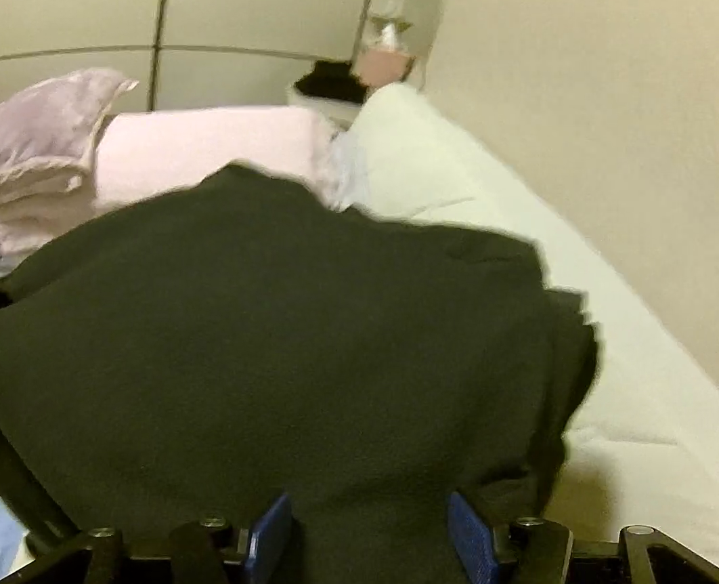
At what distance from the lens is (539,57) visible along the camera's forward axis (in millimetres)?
810

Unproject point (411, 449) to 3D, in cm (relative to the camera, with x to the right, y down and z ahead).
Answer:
(1.6, 4.8, 14.9)

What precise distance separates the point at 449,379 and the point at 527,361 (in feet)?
0.12

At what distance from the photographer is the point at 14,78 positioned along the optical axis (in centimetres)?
172.5

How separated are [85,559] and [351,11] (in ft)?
7.18

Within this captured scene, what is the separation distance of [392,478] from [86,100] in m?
0.97

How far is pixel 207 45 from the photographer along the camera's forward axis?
185.8cm

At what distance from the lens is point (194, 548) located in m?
0.08

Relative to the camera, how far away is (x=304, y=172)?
84.2 cm

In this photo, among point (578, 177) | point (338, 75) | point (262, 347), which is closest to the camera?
point (262, 347)

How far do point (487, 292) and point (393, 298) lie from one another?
4.7 cm

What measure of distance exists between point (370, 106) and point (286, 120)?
0.36 metres

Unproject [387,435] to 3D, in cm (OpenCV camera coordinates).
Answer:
(0.9, 4.4, 15.3)

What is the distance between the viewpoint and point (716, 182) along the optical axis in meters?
0.44

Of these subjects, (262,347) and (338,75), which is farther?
(338,75)

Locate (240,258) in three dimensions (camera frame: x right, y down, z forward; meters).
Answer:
(-0.056, -0.017, 0.236)

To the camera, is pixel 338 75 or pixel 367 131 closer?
pixel 367 131

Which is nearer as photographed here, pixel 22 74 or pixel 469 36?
pixel 469 36

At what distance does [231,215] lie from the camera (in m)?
0.26

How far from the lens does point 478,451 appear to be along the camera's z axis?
0.514 feet

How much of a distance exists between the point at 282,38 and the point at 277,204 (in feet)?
6.33

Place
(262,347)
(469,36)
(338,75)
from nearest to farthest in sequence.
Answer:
(262,347), (469,36), (338,75)

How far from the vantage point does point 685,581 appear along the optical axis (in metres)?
0.06
